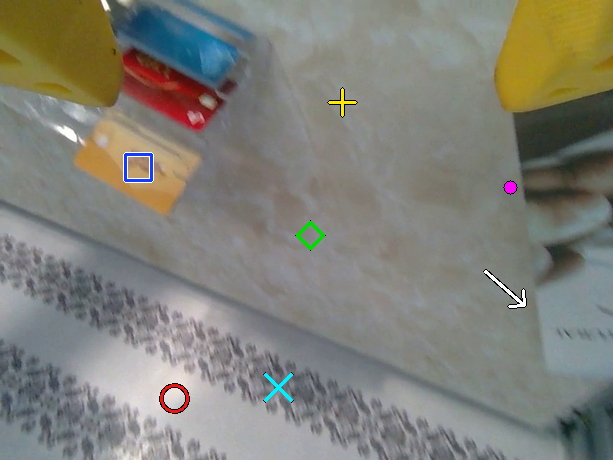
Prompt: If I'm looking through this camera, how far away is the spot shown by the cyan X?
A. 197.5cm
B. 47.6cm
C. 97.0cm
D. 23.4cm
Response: B

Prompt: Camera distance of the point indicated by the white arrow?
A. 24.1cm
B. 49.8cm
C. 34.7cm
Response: C

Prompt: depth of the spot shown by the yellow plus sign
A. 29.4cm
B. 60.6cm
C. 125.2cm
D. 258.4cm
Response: A

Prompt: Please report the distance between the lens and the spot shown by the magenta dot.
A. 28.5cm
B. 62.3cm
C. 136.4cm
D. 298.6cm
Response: A

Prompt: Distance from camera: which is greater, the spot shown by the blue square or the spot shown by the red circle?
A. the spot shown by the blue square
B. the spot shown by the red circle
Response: B

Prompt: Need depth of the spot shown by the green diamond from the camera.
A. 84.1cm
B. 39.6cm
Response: B

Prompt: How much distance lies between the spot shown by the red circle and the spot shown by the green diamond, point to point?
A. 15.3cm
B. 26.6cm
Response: B

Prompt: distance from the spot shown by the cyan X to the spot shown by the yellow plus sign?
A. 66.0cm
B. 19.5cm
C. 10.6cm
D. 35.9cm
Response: D

